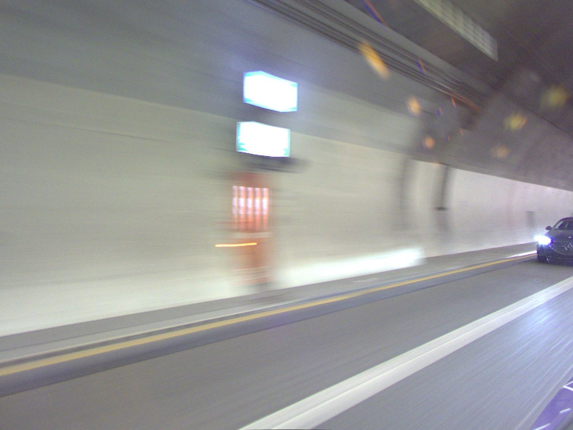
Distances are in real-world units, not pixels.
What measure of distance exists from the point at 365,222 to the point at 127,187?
5566 mm

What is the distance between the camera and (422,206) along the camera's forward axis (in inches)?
454

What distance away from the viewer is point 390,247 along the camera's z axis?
9.17 metres

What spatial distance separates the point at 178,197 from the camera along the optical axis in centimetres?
572

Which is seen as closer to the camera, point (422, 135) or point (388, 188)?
point (388, 188)

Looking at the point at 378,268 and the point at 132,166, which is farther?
the point at 378,268

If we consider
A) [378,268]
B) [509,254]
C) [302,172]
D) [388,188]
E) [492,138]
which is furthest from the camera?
[492,138]

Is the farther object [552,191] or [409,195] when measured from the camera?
[552,191]

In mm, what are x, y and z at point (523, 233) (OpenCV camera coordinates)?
(11585, 873, 17297)

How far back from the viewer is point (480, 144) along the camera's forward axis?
1312 centimetres

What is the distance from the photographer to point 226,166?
6.26m

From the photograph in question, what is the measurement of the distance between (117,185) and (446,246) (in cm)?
1061

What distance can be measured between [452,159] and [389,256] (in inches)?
203

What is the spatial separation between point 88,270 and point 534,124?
16.6 meters

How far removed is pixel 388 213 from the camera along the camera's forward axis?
9.38 metres

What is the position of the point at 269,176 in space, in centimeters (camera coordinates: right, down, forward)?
(-33, -71, 689)

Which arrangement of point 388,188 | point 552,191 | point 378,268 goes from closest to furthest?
point 378,268 < point 388,188 < point 552,191

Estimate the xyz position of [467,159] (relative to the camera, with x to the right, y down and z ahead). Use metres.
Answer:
(6.67, -1.97, 13.00)

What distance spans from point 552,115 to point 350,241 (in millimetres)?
12539

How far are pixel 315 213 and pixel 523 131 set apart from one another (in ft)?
38.6

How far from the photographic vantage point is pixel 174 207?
5.68 m

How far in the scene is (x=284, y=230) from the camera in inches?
277

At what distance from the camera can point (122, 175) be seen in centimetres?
520
